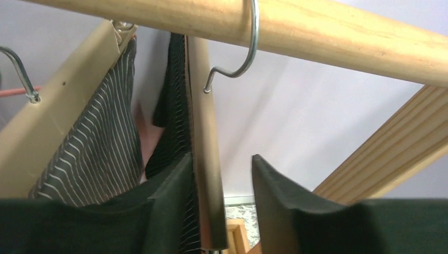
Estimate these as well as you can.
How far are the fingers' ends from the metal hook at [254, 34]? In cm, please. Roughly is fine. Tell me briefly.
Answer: Around 8 cm to the metal hook at [254, 34].
